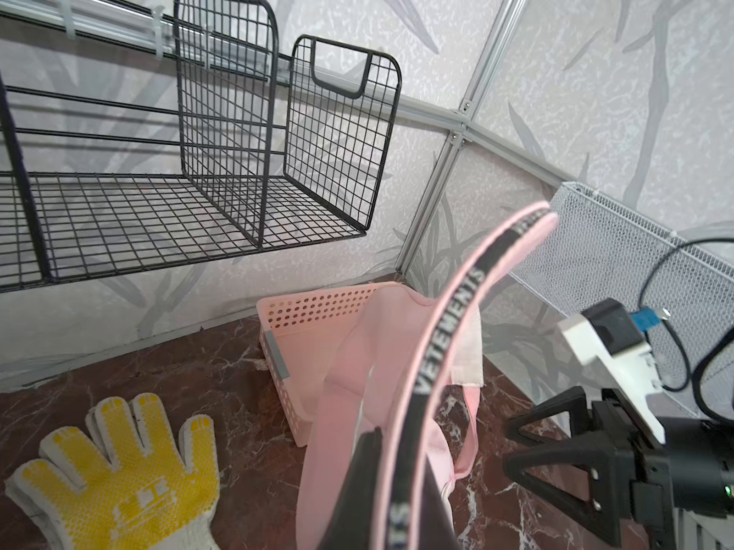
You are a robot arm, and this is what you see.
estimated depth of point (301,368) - 525 mm
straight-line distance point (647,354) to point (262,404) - 456 mm
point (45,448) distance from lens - 352 mm
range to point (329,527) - 62 mm
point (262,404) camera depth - 467 mm
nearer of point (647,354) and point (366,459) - Point (366,459)
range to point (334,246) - 693 mm
